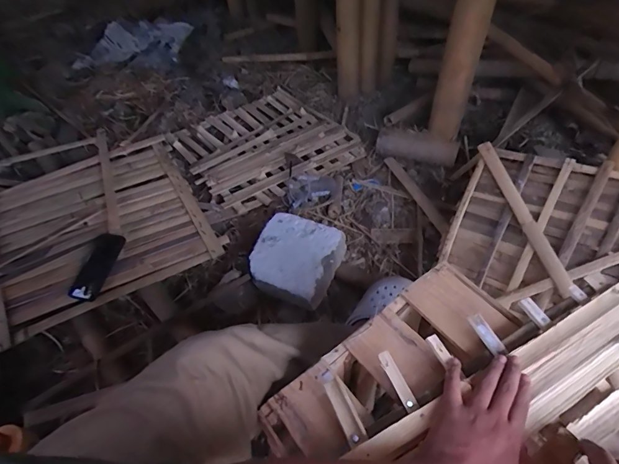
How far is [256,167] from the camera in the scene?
1.218 metres

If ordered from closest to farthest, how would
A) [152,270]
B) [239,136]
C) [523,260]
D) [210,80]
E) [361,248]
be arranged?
[523,260]
[152,270]
[361,248]
[239,136]
[210,80]

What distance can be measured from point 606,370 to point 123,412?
0.562 meters

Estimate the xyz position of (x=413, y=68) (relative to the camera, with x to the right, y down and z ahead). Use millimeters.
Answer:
(405, -636, 1501)

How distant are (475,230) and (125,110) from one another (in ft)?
4.261

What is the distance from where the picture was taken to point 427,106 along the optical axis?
128.6 centimetres

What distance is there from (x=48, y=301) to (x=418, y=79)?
55.05 inches

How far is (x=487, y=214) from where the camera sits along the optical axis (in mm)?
910

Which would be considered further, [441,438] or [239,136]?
[239,136]

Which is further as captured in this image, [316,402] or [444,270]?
[444,270]

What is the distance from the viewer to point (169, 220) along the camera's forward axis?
1.012 m

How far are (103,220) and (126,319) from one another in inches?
10.24

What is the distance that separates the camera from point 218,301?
0.917 metres

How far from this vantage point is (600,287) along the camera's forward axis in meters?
0.542

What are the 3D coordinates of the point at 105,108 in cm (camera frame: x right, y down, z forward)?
(-71.0, -43.3, 139.0)

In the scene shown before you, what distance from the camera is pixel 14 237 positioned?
942mm

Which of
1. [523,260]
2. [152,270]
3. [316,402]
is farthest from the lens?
[152,270]

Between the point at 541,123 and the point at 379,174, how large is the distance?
65.8 centimetres

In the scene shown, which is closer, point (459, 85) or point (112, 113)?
point (459, 85)

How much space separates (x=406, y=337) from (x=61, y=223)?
842 millimetres

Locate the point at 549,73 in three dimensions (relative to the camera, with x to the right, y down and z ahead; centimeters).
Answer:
(72.3, -47.7, 114.6)

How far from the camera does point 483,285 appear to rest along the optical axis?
86.7 cm

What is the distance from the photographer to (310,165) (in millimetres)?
1243
